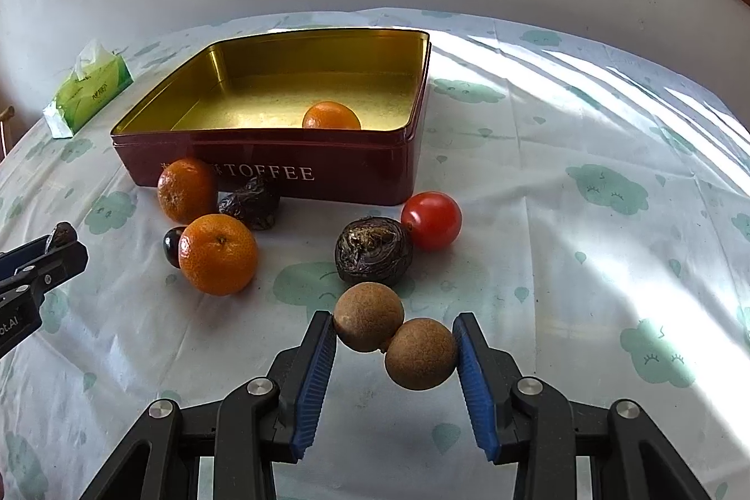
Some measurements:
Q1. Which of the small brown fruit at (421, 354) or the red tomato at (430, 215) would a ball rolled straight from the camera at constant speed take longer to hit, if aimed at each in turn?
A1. The red tomato

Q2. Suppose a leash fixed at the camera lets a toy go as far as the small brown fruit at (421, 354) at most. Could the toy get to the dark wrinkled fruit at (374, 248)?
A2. No

